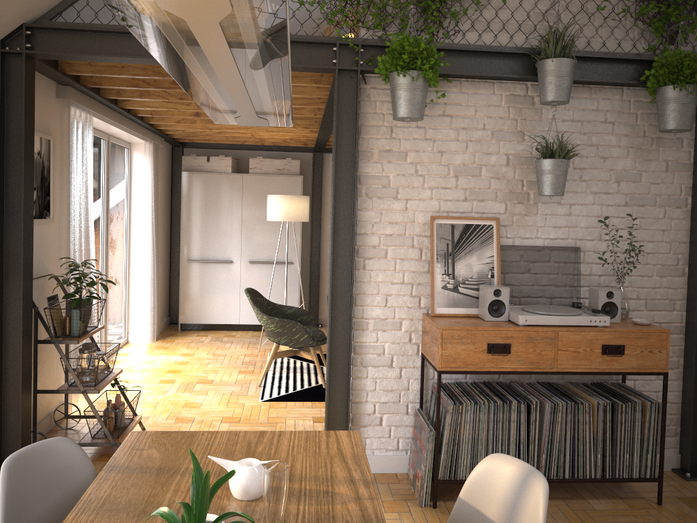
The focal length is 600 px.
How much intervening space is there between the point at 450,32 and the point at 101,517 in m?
3.04

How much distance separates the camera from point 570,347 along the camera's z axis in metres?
3.20

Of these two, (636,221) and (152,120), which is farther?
(152,120)

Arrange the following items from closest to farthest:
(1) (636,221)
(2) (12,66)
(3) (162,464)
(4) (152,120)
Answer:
1. (3) (162,464)
2. (2) (12,66)
3. (1) (636,221)
4. (4) (152,120)

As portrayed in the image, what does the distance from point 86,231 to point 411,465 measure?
2931mm

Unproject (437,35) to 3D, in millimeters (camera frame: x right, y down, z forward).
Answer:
(518, -1170, 3515)

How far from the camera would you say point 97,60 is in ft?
11.0

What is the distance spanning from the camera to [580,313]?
3.31 metres

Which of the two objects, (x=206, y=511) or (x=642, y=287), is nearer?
(x=206, y=511)

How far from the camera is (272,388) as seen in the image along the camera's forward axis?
5240 millimetres

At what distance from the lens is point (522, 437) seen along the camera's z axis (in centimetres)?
321

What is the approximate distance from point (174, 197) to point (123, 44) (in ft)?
15.7

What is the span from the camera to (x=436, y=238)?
11.6 ft

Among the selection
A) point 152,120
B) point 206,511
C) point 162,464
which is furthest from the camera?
point 152,120

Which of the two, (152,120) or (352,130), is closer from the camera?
(352,130)

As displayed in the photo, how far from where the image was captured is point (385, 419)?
359 centimetres

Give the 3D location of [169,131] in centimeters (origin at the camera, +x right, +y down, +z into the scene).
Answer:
(-200, -117, 676)

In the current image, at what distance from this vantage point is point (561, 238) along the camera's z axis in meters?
3.64

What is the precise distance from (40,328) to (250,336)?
11.7ft

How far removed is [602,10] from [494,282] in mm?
1688

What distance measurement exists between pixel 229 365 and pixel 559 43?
425 cm

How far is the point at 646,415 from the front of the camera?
328cm

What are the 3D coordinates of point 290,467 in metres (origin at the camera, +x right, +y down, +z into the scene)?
(-0.18, 0.71, 1.84)
